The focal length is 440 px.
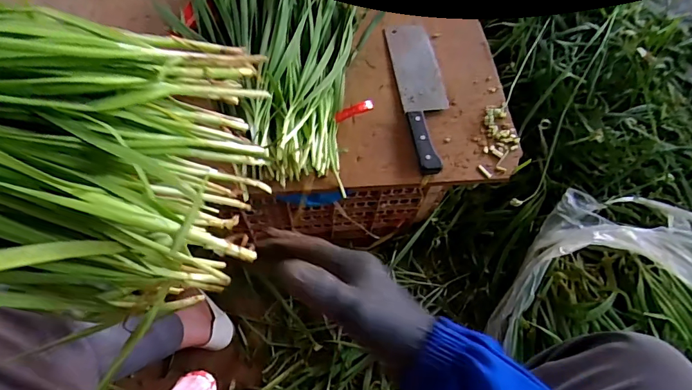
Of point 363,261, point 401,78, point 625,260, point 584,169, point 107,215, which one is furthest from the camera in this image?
point 584,169

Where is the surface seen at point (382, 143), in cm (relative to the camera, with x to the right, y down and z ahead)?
(5.0, -7.2, 61.0)

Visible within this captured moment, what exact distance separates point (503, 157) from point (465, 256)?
0.886 ft

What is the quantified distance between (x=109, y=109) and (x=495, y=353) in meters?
0.29

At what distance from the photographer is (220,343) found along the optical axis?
730 millimetres

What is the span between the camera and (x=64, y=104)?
0.863ft

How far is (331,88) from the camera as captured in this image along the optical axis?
1.926ft

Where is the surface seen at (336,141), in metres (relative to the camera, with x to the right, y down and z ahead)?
(-0.013, -0.073, 0.603)

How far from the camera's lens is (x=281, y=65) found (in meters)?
0.56

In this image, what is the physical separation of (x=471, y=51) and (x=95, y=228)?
603 mm

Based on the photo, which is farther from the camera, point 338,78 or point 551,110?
point 551,110

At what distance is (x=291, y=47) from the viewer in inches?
23.01

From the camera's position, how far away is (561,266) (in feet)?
2.36

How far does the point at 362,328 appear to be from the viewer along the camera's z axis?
27.3 centimetres

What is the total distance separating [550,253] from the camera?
2.288 feet

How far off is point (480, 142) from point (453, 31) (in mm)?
218

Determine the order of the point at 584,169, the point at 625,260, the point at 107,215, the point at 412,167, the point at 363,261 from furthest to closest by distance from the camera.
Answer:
the point at 584,169
the point at 625,260
the point at 412,167
the point at 363,261
the point at 107,215

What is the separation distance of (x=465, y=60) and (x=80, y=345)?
62.6cm

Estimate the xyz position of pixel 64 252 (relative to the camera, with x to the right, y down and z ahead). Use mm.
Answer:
(-161, 33, 251)

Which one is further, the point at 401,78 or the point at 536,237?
the point at 536,237

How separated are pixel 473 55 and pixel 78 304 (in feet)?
2.02

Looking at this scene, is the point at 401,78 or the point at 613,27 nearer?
the point at 401,78

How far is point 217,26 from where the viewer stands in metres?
0.64
